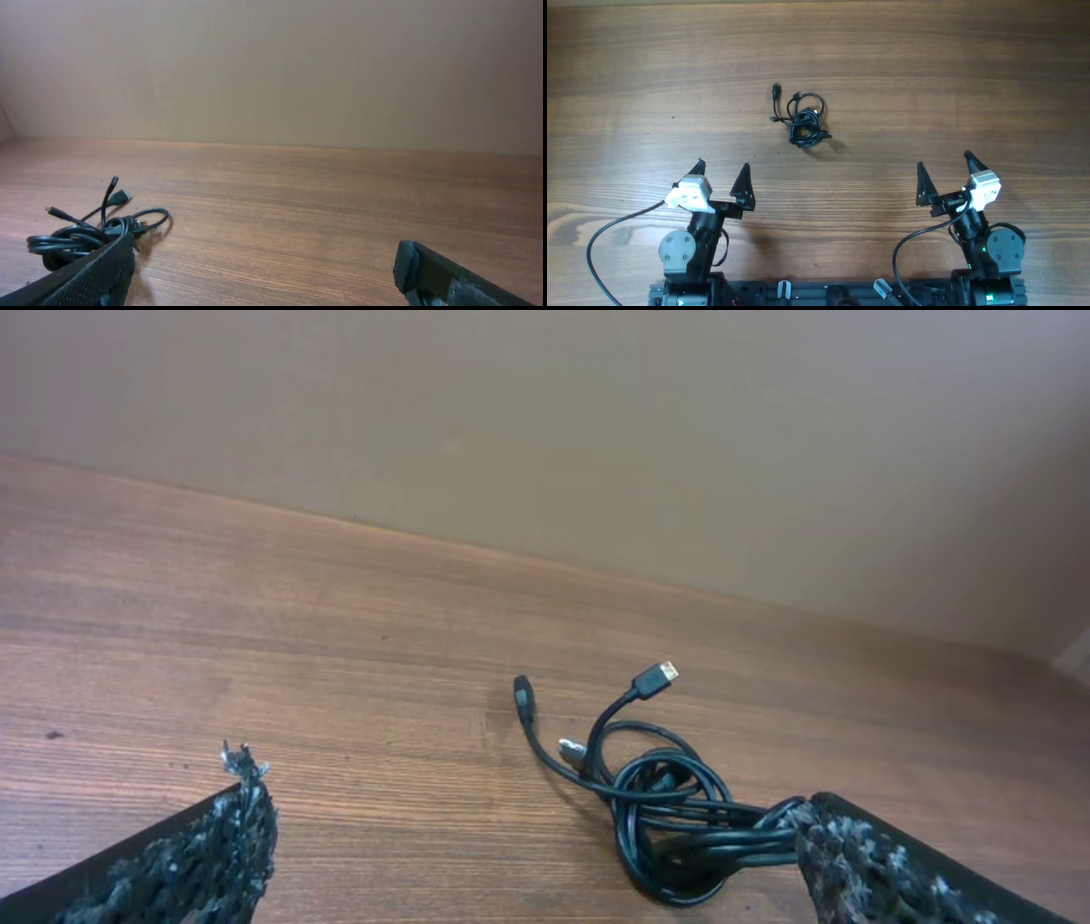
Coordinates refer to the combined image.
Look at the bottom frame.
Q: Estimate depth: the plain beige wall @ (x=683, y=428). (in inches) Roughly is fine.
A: Roughly 23 in.
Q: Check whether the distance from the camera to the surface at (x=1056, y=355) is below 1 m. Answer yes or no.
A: yes
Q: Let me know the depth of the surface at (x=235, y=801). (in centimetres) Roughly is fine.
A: Approximately 8 cm.
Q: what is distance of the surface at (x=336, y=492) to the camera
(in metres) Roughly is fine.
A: 0.57 m.
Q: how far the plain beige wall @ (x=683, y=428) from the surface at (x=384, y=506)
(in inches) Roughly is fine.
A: Around 13 in.
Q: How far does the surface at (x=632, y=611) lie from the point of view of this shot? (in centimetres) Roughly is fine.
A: Looks like 59 cm.
